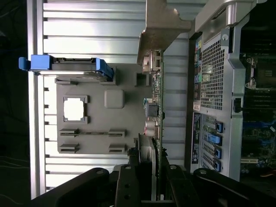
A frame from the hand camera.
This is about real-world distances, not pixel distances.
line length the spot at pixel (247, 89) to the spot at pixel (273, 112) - 81 mm
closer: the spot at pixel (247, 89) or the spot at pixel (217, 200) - The spot at pixel (217, 200)
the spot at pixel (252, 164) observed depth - 388 mm
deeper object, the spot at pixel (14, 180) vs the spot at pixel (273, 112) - The spot at pixel (14, 180)
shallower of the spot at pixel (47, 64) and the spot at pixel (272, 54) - The spot at pixel (47, 64)
